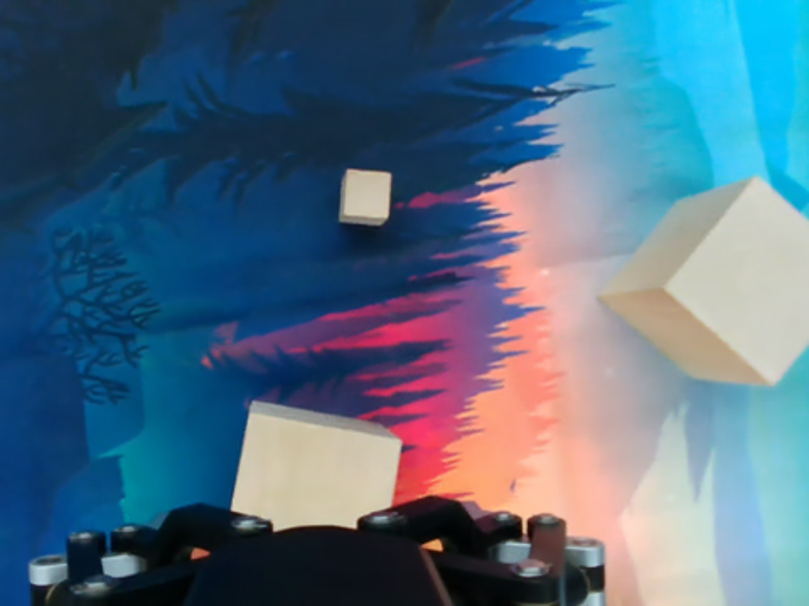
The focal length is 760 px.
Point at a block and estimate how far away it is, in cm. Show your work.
Position in the image: (730, 287)
Endpoints: (671, 358), (797, 210)
Apparent size = √((797 − 671)² + (358 − 210)²) = 194 px
Physical size ≈ 8.1 cm
Depth = focal length × physical size / apparent size = 760 × 8.1 / 194 = 31.7 cm
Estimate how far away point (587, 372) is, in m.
0.35
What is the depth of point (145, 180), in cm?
33.8
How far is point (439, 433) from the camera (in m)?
0.34
